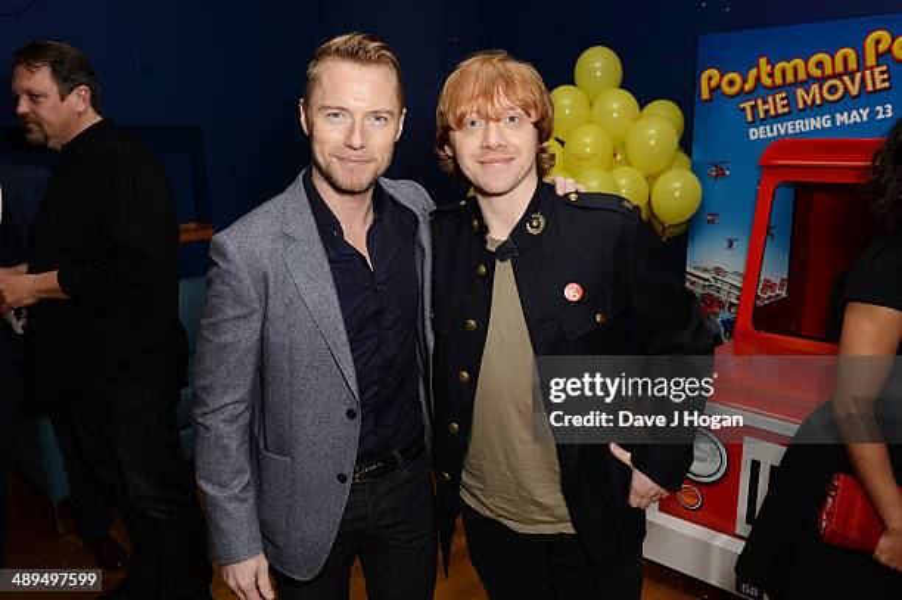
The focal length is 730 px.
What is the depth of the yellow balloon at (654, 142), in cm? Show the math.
Edges: (651, 115), (651, 176)
Actual size ≈ 23.1 cm
Apparent size = 176 - 115 = 61 px
Distance = focal length * actual size / apparent size = 730 * 23.1 / 61 = 276.4 cm
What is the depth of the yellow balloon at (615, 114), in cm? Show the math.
Edges: (592, 104), (624, 141)
Actual size ≈ 19.4 cm
Apparent size = sqrt((624 - 592)^2 + (141 - 104)^2) = 49 px
Distance = focal length * actual size / apparent size = 730 * 19.4 / 49 = 289.0 cm
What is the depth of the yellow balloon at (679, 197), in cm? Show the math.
Edges: (676, 168), (676, 225)
Actual size ≈ 22.0 cm
Apparent size = 225 - 168 = 57 px
Distance = focal length * actual size / apparent size = 730 * 22.0 / 57 = 281.8 cm
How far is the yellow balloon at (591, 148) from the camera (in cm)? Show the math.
Edges: (589, 122), (588, 169)
Actual size ≈ 17.7 cm
Apparent size = sqrt((589 - 588)^2 + (169 - 122)^2) = 47 px
Distance = focal length * actual size / apparent size = 730 * 17.7 / 47 = 274.9 cm
